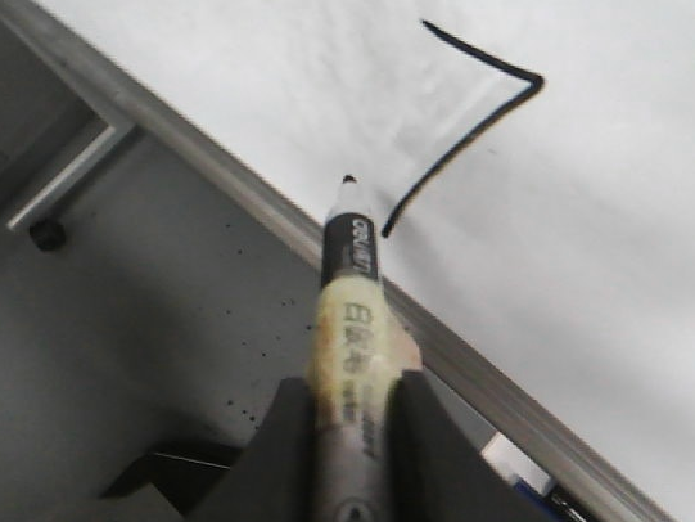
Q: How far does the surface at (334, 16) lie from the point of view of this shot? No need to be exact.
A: 21 cm
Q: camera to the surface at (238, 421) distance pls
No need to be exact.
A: 112 cm
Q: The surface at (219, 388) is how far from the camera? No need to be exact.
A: 114 cm
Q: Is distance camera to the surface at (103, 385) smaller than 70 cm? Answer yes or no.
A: No
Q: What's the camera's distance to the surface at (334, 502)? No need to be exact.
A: 9 cm
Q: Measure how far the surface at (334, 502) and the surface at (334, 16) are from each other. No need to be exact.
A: 17 cm
